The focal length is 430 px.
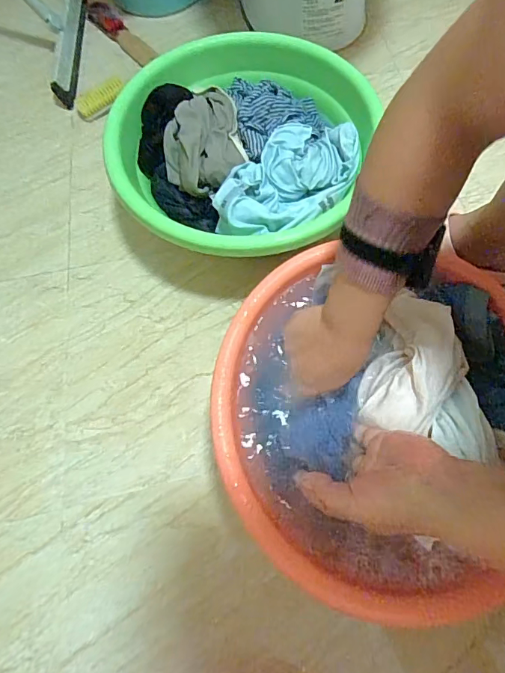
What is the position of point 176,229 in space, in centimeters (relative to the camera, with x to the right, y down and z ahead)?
(-8.6, -12.8, 48.8)

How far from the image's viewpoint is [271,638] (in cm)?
50.4

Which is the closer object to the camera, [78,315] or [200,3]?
[78,315]

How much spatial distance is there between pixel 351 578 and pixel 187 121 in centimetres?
52.8

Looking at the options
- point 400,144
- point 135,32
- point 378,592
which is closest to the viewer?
point 400,144

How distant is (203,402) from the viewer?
0.57m

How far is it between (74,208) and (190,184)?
20.9 cm

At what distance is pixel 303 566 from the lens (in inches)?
16.29

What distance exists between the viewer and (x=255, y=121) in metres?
0.55

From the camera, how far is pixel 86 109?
0.68m

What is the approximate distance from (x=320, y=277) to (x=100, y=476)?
13.24 inches

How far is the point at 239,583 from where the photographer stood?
515mm

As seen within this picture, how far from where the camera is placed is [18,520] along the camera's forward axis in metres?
0.55

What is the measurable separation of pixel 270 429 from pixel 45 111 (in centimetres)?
65.1

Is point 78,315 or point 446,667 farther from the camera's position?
point 78,315

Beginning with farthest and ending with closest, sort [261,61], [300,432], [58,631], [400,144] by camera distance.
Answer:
[261,61] > [58,631] > [300,432] > [400,144]

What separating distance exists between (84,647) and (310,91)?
2.372 ft

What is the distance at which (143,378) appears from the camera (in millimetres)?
581

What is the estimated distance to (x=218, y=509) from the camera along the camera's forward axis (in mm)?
535

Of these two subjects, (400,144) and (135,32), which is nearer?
(400,144)

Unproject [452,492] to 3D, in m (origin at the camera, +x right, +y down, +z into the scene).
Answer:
(0.148, 0.108, 0.334)

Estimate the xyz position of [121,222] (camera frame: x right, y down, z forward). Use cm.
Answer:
(-19.2, -17.7, 63.9)

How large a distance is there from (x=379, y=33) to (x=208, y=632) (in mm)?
918
